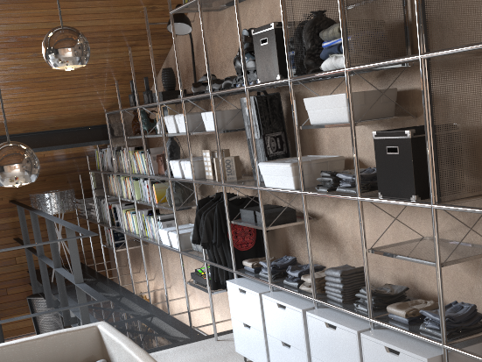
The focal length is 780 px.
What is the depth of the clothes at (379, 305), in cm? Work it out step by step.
Edges: (354, 304), (406, 299)
Physical span ~ 26.3 cm
Span in pixels = sqrt((406 - 354)**2 + (304 - 299)**2) = 52 px
Distance = focal length * physical span / span in pixels = 780 * 26.3 / 52 = 394.5 cm
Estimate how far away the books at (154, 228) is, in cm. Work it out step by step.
Edges: (151, 213), (151, 240)
Physical span ~ 24.2 cm
Span in pixels = 240 - 213 = 27 px
Distance = focal length * physical span / span in pixels = 780 * 24.2 / 27 = 699.1 cm
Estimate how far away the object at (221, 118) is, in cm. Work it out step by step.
Edges: (203, 122), (242, 118)
Physical span ~ 26.2 cm
Span in pixels = sqrt((242 - 203)**2 + (122 - 118)**2) = 39 px
Distance = focal length * physical span / span in pixels = 780 * 26.2 / 39 = 524.0 cm
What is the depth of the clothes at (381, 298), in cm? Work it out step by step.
Edges: (356, 297), (405, 298)
Physical span ~ 25.0 cm
Span in pixels = sqrt((405 - 356)**2 + (298 - 297)**2) = 49 px
Distance = focal length * physical span / span in pixels = 780 * 25.0 / 49 = 398.0 cm
